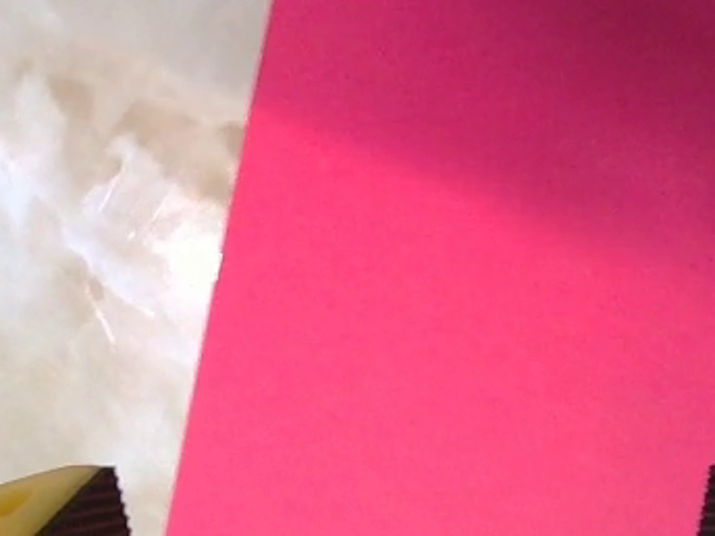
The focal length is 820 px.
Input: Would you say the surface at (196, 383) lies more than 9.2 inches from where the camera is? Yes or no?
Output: no
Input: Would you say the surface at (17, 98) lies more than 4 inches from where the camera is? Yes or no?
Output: yes
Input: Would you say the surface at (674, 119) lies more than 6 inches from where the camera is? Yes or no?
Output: no
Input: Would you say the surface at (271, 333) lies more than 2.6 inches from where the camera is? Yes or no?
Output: yes
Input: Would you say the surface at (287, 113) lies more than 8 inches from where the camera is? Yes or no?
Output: no
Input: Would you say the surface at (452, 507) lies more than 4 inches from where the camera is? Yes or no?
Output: yes
